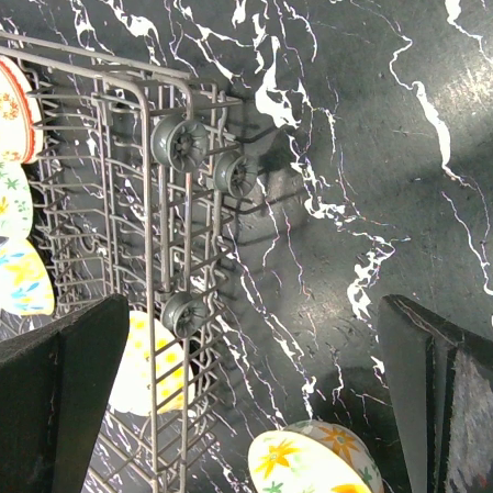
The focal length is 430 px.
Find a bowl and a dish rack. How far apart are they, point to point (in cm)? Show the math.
Bowl: pixel (15, 283), depth ≈ 53.5 cm
Dish rack: pixel (127, 225), depth ≈ 44.2 cm
Offset in the image plane ≈ 18.5 cm
Depth offset = 53.5 - 44.2 = 9.3 cm
Total distance = √(offset in the image plane² + depth offset²) = √(18.5² + 9.3²) = 20.7 cm
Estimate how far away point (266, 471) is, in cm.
37.0
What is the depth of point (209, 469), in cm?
51.7
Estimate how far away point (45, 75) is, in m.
0.436
